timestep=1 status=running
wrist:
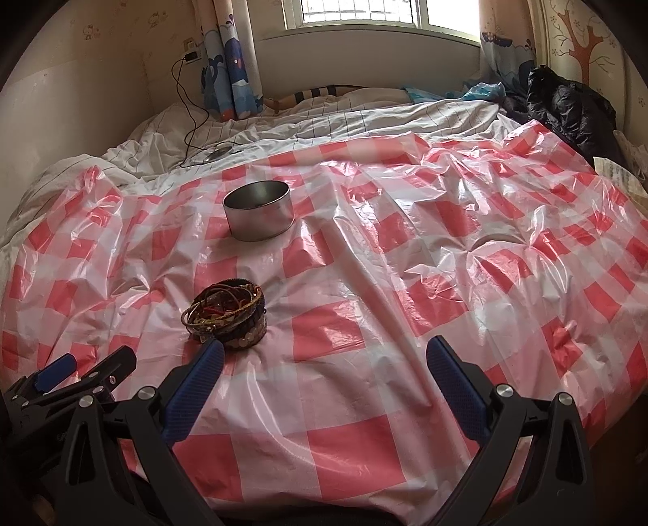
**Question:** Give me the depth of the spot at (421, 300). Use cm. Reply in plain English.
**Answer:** The depth is 21.7 cm.

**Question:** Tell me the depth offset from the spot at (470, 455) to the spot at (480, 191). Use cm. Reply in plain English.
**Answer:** Close to 21.3 cm.

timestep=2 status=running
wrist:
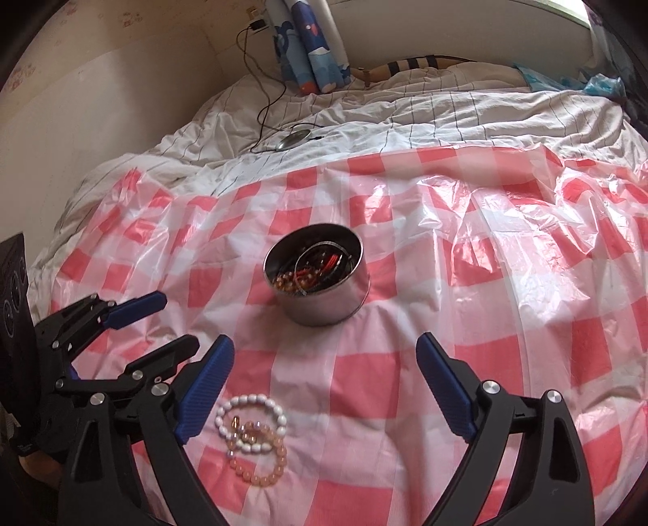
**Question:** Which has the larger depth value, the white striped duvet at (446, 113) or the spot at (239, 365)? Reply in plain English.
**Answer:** The white striped duvet at (446, 113) is more distant.

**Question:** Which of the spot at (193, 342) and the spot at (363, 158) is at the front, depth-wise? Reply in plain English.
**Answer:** The spot at (193, 342) is the nearer one.

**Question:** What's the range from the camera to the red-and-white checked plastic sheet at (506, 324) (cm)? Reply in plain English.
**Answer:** It's 15.6 cm away.

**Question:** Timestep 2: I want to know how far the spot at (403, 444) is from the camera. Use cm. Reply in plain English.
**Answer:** 13.7 cm.

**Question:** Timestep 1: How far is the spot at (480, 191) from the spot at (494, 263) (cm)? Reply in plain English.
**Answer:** I'd say 16.1 cm.

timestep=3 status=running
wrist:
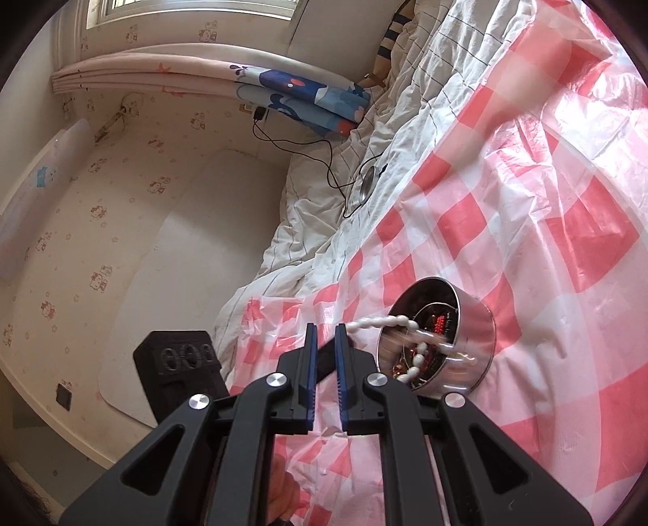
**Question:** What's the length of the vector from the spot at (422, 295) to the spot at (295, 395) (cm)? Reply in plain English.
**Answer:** The distance is about 16.8 cm.

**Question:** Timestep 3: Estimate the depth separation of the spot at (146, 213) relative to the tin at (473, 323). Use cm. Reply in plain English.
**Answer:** The gap is 73.3 cm.

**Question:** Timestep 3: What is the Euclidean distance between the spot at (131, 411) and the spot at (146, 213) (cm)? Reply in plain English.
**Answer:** Looks like 82.6 cm.

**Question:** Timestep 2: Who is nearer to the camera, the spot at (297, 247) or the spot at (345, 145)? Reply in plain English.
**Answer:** Should be the spot at (297, 247).

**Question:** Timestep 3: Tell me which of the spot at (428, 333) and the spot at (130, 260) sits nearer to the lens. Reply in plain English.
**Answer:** the spot at (428, 333)

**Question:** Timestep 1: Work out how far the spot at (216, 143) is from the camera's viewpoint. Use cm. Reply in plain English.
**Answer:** It's 75.2 cm away.

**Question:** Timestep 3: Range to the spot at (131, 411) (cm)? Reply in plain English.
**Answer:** Close to 59.2 cm.

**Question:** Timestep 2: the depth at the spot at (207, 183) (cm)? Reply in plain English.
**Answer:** 56.5 cm.

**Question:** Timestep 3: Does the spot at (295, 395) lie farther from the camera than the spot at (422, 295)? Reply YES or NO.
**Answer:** NO

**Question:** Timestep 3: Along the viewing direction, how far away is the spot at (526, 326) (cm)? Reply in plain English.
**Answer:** Around 11.6 cm.

